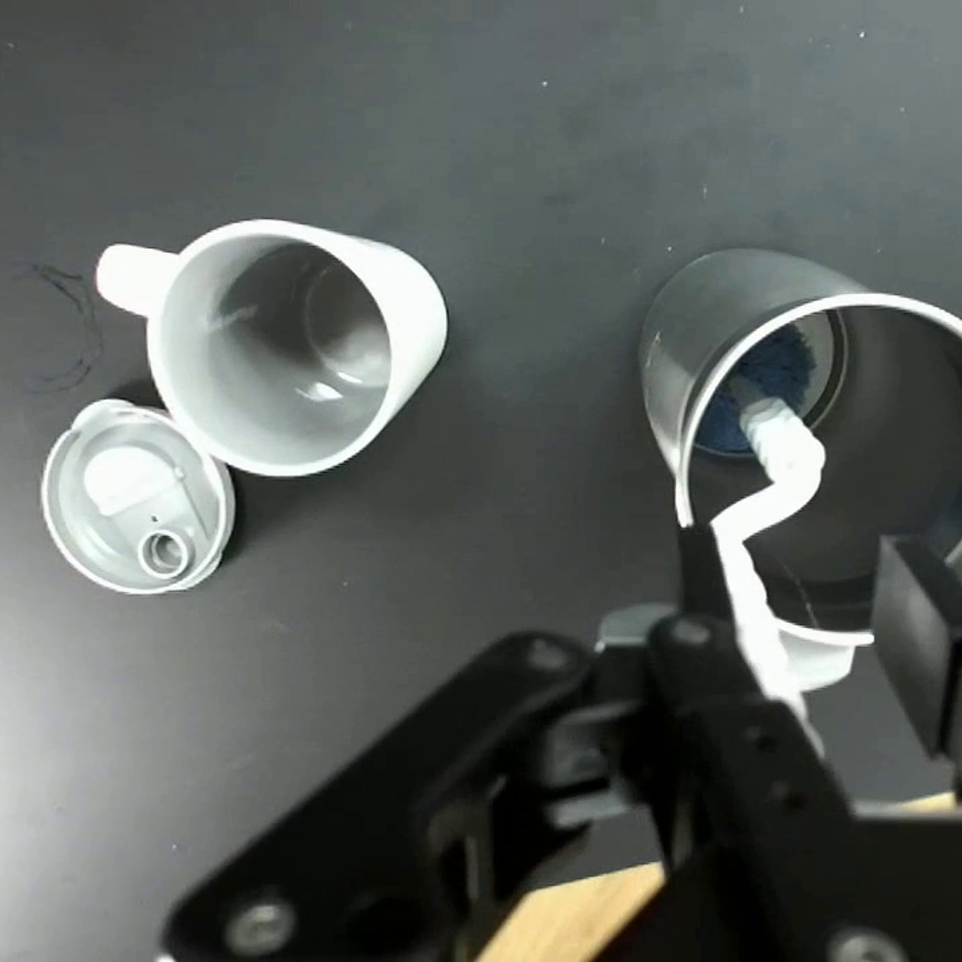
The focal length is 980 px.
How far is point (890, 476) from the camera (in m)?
0.468
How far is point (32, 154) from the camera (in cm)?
42.9
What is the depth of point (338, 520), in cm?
47.4
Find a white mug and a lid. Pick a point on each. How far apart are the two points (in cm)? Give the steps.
White mug: pixel (297, 318), depth ~ 43.4 cm
Lid: pixel (136, 492), depth ~ 45.6 cm
Offset in the image plane ~ 11.2 cm
Depth offset = 45.6 - 43.4 = 2.2 cm
Straight-line distance = sqrt(offset in the image plane**2 + depth offset**2) = sqrt(11.2**2 + 2.2**2) = 11.4 cm
